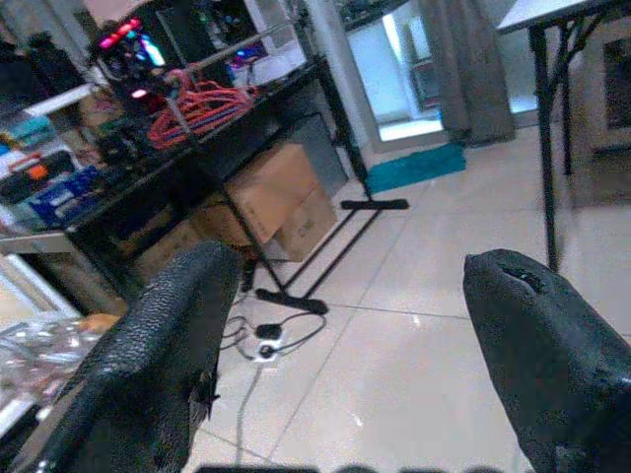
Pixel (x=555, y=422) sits 68 millimetres from the camera.
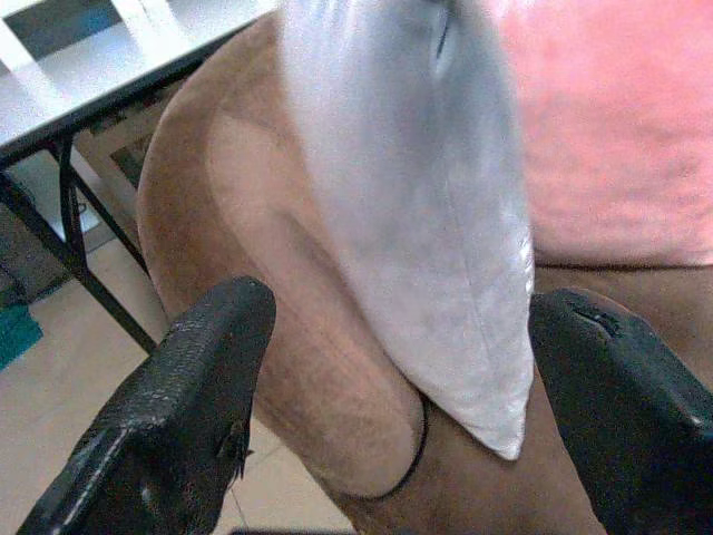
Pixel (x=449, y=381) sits 404 millimetres from the camera.
